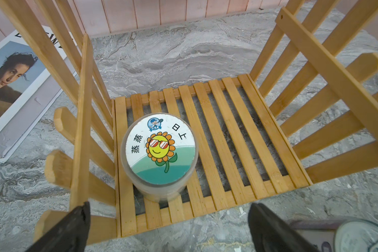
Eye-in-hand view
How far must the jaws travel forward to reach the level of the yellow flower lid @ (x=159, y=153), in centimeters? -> approx. 7.6 cm
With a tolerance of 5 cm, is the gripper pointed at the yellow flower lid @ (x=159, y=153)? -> yes
